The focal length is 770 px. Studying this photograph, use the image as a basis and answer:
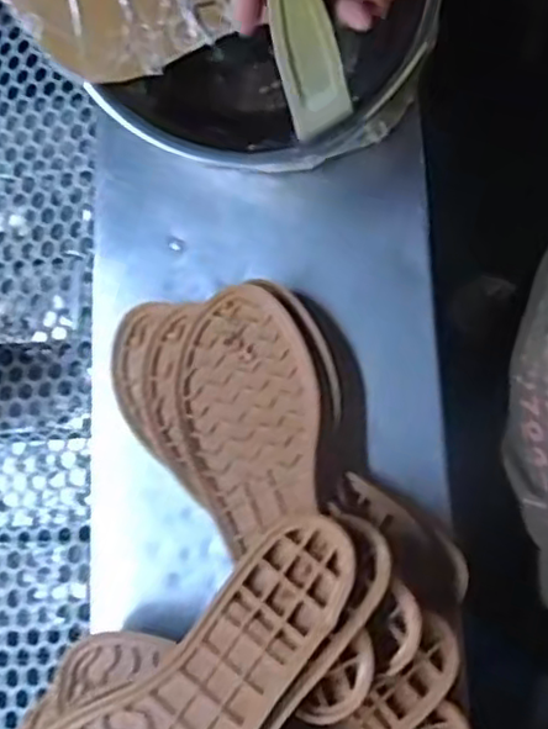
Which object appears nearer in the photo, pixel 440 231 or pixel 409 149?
pixel 409 149

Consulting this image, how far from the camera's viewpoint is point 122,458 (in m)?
0.550

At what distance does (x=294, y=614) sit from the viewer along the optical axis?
1.431 feet

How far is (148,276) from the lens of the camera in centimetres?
54.6

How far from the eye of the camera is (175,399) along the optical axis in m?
0.500

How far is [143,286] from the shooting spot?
0.546 metres

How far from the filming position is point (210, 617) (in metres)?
0.440

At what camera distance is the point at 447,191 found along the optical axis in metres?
1.177

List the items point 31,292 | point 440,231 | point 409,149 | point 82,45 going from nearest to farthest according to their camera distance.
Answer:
point 82,45 → point 409,149 → point 31,292 → point 440,231

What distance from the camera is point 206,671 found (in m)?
0.430

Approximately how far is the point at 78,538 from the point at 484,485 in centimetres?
88.9

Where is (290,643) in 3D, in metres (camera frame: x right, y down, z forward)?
(0.010, 0.146, 0.431)

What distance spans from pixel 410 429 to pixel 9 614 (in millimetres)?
306

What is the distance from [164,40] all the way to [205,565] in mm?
333

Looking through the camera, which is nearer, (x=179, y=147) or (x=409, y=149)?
(x=179, y=147)

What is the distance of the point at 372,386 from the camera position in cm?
53.1

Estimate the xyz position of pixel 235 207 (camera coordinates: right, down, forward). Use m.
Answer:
(-0.027, -0.115, 0.549)

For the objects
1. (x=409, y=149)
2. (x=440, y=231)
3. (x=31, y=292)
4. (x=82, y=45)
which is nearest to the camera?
(x=82, y=45)

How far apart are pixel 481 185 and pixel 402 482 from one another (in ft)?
2.536

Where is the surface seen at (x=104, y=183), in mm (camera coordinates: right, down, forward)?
(-123, -135, 559)

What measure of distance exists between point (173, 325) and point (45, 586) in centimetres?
20.9

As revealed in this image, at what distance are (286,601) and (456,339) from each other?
0.906m
